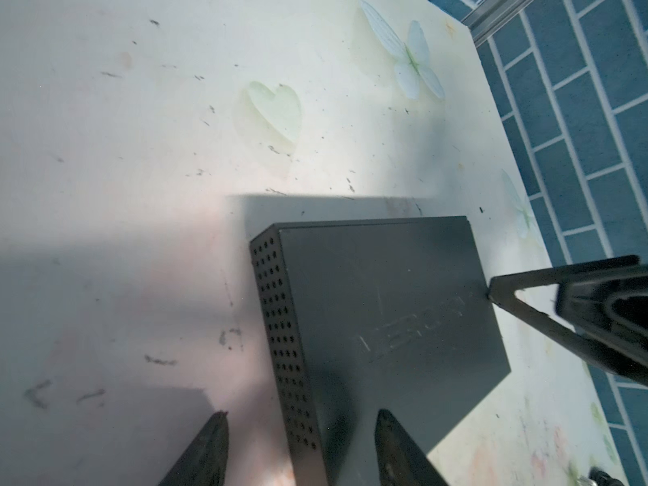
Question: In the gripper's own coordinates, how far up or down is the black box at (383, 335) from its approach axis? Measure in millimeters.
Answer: 10 mm up

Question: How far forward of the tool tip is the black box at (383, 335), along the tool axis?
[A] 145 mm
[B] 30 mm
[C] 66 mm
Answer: [B]

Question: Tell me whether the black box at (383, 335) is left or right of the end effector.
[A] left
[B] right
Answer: [B]

